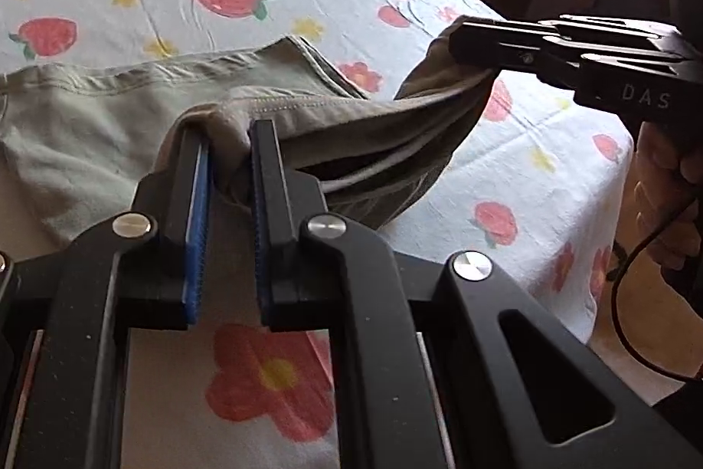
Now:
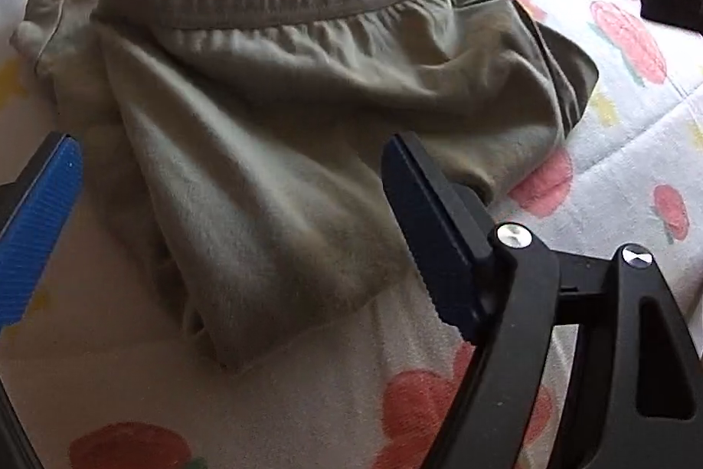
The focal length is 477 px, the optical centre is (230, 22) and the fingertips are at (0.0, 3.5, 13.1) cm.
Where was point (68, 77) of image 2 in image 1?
[13, 146]
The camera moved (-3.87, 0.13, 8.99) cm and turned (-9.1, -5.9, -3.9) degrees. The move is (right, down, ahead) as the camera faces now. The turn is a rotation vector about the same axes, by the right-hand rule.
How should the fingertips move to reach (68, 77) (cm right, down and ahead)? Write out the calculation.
Same point in image 1: (13, 146)
Lens distortion: too large to triangulate
Depth ~ 14.4 cm
Right of the camera ~ -5.1 cm
Down from the camera ~ 1.7 cm
From the fingertips = (right, down, depth) - fingertips = (-5.1, 1.7, 14.4) - (0.0, 3.5, 13.1) = (-5.1, -1.8, 1.3) cm
Between the fingers? no
